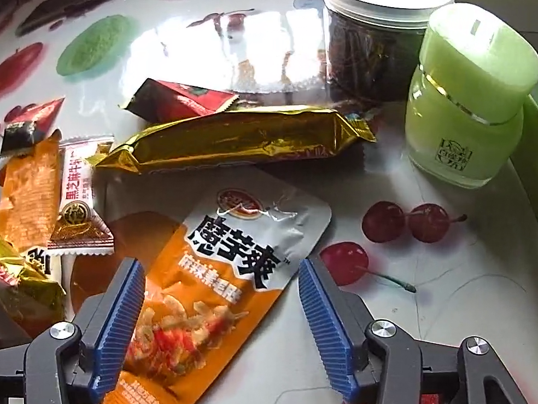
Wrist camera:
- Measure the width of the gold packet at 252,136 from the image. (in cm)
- approx. 2.3cm
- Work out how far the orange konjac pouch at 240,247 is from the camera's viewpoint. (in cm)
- approx. 13.2cm
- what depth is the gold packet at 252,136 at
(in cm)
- approx. 14.5cm
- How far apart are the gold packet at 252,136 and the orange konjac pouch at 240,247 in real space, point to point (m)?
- approx. 0.048m
